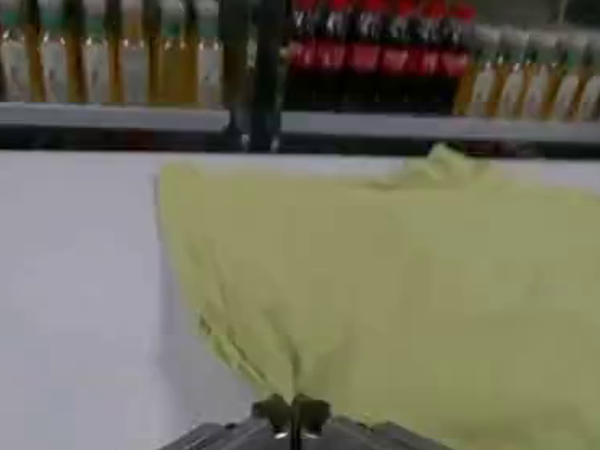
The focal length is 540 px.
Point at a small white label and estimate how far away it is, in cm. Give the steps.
Position in the image: (97, 52)
Edge pixels: (95, 44), (98, 102)
Apparent size = sqrt((98 - 95)^2 + (102 - 44)^2) = 58 px
Actual size ≈ 10.6 cm
Depth = focal length * actual size / apparent size = 540 * 10.6 / 58 = 98.7 cm
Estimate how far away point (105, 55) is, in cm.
101.9
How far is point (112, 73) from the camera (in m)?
1.039
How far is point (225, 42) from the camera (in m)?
1.083
